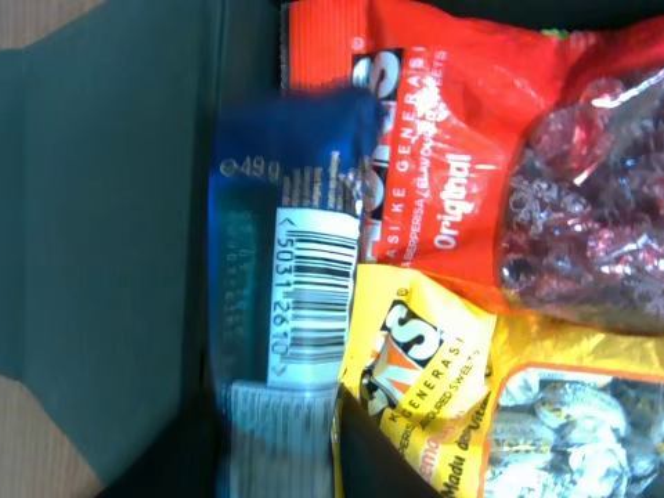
Q: If something moved straight from the lens to each object at the same pace, which trip, to the yellow packet seen at [589, 429] or the blue packet seen at [295, 140], would be slower?
A. the yellow packet B. the blue packet
A: A.
Q: For someone standing opposite the camera and facing it, is the blue packet seen at [295, 140] to their left or right of the yellow packet seen at [589, 429]?
A. right B. left
A: A.
Q: Is this statement false or true: the blue packet seen at [295, 140] is not to the left of the yellow packet seen at [589, 429]?
A. true B. false
A: B.
Q: Flicking between left and right images of a stereo camera here, which would appear to jump more: the blue packet seen at [295, 140] or the yellow packet seen at [589, 429]?
A. the blue packet B. the yellow packet
A: A.
